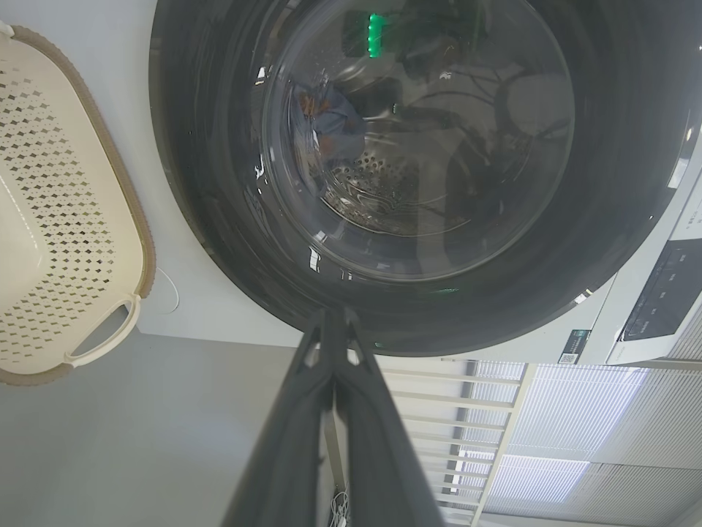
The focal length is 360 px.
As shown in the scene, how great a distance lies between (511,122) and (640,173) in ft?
0.358

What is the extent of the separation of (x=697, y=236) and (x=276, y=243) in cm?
41.5

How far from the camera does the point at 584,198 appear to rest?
31.3 centimetres

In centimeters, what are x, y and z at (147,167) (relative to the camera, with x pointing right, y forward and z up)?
(-22.1, 37.5, 10.4)

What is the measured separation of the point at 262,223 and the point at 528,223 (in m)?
0.258

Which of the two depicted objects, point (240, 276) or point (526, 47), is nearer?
point (526, 47)

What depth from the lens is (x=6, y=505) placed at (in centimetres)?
34.9

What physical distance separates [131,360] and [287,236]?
1.228 ft

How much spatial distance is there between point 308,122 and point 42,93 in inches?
10.03

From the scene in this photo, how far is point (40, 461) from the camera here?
0.392 m

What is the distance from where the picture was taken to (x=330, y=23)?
0.289m

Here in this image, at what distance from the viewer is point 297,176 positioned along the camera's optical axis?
1.224ft

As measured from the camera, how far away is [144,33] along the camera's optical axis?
11.63 inches

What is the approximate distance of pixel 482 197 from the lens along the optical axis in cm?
35.4

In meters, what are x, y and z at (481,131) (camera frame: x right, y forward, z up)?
(0.120, 0.326, 0.122)

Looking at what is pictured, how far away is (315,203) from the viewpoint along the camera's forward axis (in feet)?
1.264

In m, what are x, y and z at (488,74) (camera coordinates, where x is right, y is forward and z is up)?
(0.118, 0.300, 0.162)

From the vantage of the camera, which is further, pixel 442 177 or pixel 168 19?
pixel 442 177

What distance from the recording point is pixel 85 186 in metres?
0.370

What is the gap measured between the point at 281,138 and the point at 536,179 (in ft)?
0.813

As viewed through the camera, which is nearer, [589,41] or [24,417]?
[589,41]
